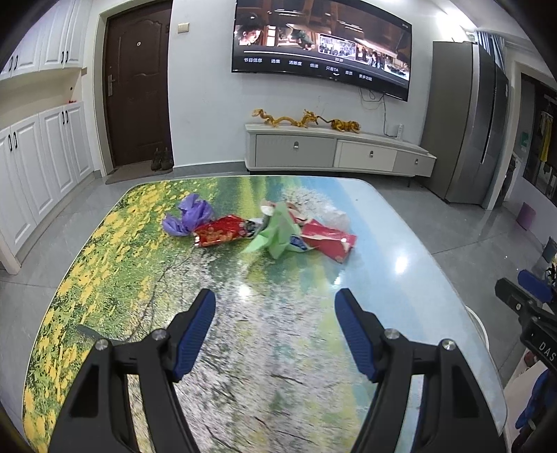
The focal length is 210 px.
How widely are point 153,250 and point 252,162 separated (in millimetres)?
1236

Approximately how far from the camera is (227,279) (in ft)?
0.78

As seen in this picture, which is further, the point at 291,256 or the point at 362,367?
the point at 291,256

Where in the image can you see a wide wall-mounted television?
(322,49)

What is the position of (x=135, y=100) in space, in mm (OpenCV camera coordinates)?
(-1472, -1415, 1552)

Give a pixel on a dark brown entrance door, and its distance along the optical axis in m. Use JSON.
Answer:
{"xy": [138, 84], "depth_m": 1.454}

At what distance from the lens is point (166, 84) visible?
3.900ft

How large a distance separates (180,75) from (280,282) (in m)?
1.67

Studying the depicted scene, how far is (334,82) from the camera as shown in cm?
134.6

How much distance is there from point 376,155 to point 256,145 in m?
0.96

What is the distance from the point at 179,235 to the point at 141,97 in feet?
7.54

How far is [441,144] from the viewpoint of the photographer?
1492mm

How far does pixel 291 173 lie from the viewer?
1.61m

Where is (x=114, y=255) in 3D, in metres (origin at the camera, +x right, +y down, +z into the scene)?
(-0.240, 0.031, 0.251)

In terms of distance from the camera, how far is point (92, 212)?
119.5 centimetres

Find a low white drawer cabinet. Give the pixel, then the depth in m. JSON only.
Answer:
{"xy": [338, 153], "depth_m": 1.460}

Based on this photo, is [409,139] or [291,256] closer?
[291,256]

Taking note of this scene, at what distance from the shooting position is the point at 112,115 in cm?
156.2

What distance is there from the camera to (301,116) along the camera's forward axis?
1.50 m

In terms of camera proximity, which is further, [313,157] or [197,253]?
[313,157]
